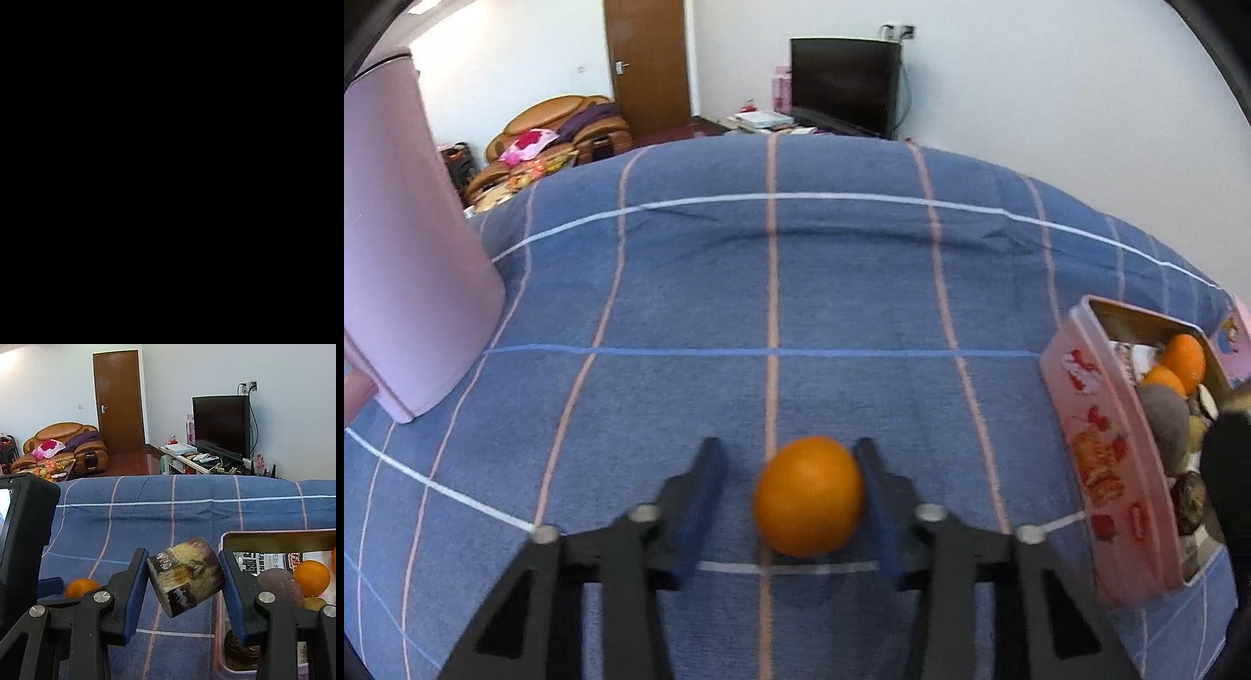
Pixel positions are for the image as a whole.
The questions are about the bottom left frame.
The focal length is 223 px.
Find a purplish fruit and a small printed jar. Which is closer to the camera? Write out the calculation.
Purplish fruit: at (279, 586), depth ≈ 15.1 cm
Small printed jar: at (185, 581), depth ≈ 9.3 cm
Depths: 9.3 < 15.1
Closer: small printed jar
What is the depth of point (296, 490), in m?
0.284
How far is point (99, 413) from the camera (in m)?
3.771
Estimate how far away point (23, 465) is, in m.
2.538
